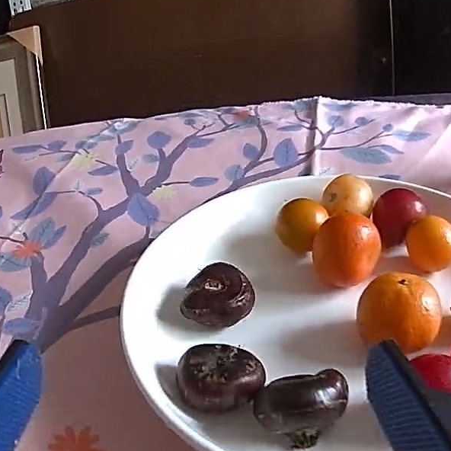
If the white plate at 300,325 swapped spots with whatever lies at the centre of the frame, would the centre item head right or left? Answer: right
Suppose the arm on whichever side of the frame is closer handles the white plate at 300,325. Is that the right-side arm? Answer: yes
